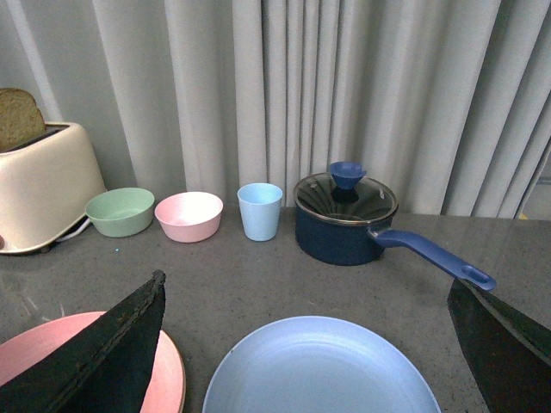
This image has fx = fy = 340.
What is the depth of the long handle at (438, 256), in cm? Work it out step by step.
Real size ≈ 15.9 cm
Edges: (379, 231), (495, 281)
Apparent size = sqrt((495 - 379)^2 + (281 - 231)^2) = 126 px
Distance from the camera = focal length * real size / apparent size = 340 * 15.9 / 126 = 42.9 cm
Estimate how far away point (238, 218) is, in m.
0.670
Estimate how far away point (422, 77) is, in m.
0.583
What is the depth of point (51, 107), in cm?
63.3
